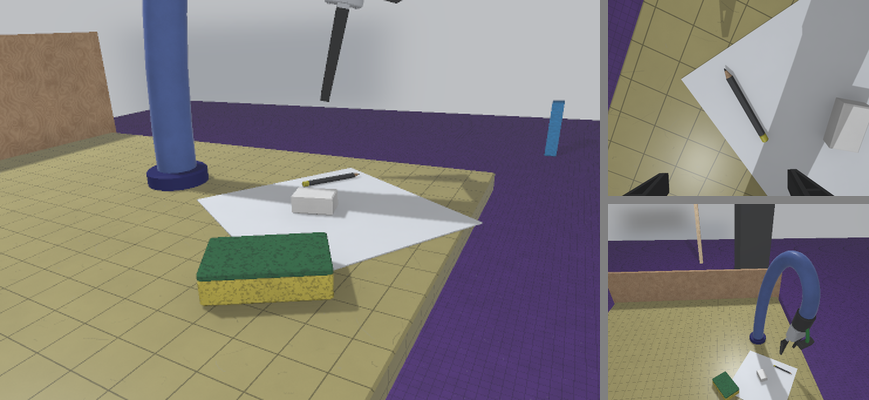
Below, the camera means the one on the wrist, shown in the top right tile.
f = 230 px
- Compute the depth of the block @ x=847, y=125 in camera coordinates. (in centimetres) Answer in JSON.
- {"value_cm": 22.4}
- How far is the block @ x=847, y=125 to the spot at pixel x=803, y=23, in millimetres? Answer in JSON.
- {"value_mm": 109}
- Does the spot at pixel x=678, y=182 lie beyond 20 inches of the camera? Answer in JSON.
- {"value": false}
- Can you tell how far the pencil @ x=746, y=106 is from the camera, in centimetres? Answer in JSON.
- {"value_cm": 23.7}
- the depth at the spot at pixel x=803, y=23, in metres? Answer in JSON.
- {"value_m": 0.220}
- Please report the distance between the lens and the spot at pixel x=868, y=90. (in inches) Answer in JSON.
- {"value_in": 9.3}
